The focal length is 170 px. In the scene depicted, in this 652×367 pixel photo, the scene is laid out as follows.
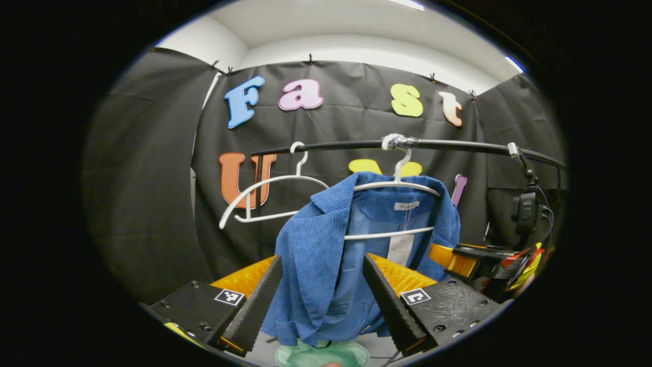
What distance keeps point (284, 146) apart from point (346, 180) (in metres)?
0.506

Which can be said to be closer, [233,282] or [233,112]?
[233,282]

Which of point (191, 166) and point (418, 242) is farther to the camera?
point (191, 166)

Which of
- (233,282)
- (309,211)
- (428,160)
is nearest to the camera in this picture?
(233,282)

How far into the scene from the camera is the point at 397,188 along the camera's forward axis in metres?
0.227

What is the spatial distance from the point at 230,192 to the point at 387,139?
0.683m

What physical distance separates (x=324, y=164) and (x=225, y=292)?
1.955 feet

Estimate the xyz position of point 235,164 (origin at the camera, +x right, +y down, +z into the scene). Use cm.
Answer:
(-40.0, -11.3, 64.2)

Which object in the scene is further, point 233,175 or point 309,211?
point 233,175

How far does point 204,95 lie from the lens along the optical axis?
22.34 inches

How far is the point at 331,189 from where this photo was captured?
0.206 metres

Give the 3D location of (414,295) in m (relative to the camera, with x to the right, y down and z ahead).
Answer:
(0.050, 0.069, 0.061)

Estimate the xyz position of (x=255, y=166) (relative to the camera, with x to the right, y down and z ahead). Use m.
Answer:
(-0.297, -0.098, 0.644)

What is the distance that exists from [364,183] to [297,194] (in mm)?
459

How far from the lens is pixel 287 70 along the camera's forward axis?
62.4cm

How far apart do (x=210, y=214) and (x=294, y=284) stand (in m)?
0.728

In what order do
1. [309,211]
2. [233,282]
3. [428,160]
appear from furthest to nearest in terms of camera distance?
[428,160], [309,211], [233,282]

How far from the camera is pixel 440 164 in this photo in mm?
604

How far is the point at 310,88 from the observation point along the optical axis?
2.032 feet

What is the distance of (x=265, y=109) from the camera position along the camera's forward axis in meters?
0.631

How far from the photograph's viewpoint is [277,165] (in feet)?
2.105

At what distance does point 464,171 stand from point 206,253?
1.471 m

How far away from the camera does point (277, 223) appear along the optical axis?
0.651 meters
